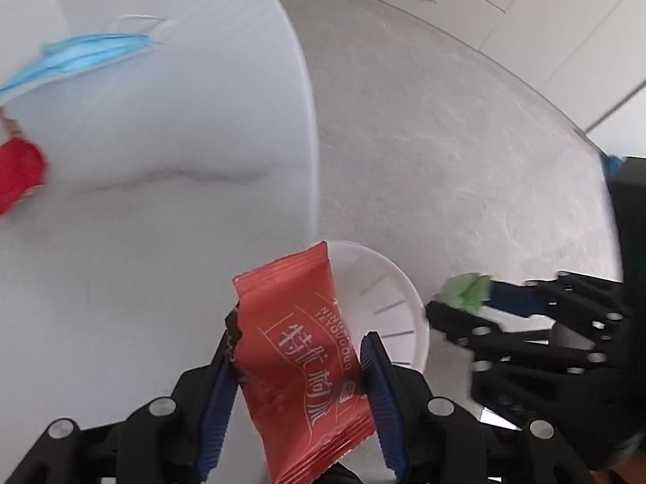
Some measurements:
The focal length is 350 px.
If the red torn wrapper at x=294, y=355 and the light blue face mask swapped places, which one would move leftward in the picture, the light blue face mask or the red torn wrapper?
the red torn wrapper
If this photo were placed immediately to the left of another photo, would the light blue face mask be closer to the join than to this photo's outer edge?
no
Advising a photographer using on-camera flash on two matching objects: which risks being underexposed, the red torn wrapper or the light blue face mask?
the light blue face mask
